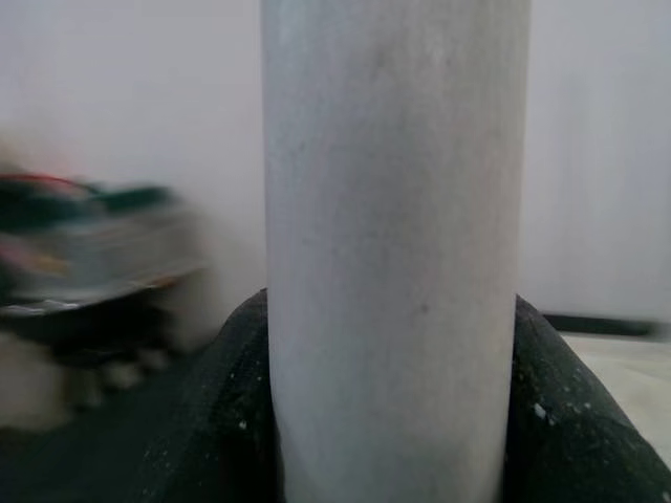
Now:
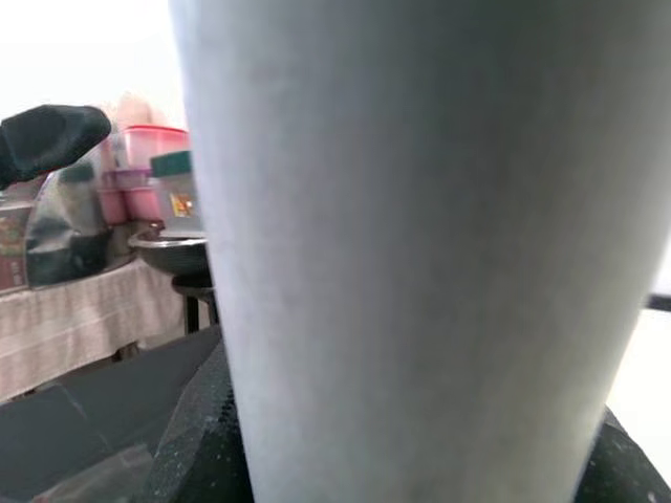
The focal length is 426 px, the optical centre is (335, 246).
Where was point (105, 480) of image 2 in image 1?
out of view
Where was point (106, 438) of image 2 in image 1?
out of view
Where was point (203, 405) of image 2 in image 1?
on the gripper
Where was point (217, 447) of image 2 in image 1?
on the gripper
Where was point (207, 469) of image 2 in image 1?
on the gripper
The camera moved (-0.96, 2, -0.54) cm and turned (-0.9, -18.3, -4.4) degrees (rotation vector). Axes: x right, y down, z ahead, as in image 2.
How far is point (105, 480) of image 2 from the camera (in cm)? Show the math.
Same point in image 1: out of view, so can't triangulate
Estimated depth ≈ 39.1 cm
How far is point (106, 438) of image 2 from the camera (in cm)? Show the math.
Same point in image 1: out of view, so can't triangulate
Estimated depth ≈ 44.5 cm
